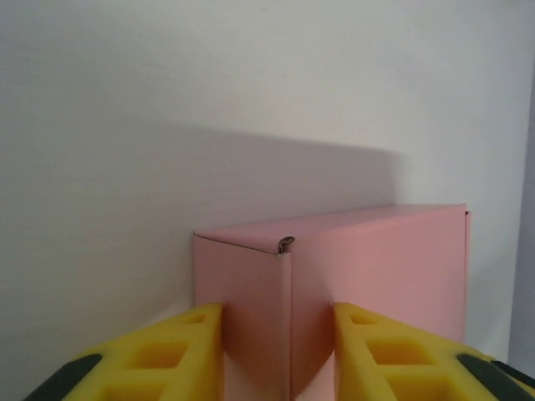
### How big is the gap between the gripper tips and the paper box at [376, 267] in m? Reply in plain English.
The Euclidean distance from the gripper fingertips to the paper box at [376, 267] is 0.038 m.

